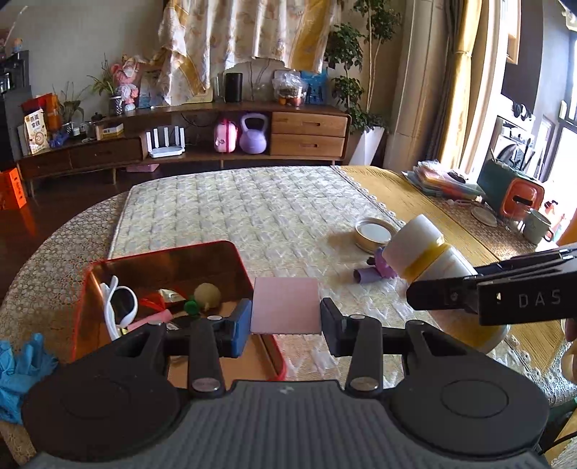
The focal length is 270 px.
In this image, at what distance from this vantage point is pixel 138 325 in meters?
0.242

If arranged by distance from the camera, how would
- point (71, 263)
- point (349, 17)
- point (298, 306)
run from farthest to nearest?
point (349, 17)
point (71, 263)
point (298, 306)

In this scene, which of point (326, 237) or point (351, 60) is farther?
point (351, 60)

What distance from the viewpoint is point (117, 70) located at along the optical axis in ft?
4.286

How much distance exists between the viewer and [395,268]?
0.172 m

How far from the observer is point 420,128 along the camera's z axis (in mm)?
1617

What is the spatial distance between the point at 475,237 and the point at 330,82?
167.1 centimetres

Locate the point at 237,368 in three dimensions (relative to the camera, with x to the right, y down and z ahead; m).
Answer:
(-0.048, 0.127, 0.246)

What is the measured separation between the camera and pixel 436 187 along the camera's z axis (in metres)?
0.640

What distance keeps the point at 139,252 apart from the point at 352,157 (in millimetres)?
1710

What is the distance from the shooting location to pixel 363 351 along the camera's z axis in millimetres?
75

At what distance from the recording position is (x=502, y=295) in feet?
0.280

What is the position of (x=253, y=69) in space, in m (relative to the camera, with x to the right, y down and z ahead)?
(-0.226, -1.204, 1.617)

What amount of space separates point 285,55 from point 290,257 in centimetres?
162.2

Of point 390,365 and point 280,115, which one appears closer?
point 390,365

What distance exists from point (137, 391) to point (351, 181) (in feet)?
2.127

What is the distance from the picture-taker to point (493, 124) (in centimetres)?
139.8

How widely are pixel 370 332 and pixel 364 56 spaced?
1971 millimetres

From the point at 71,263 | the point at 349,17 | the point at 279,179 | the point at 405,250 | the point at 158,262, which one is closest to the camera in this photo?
the point at 405,250

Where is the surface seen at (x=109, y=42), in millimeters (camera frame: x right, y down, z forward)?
(-1235, -1392, 1195)

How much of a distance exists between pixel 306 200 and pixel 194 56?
1.518 m

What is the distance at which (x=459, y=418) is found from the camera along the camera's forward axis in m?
0.041
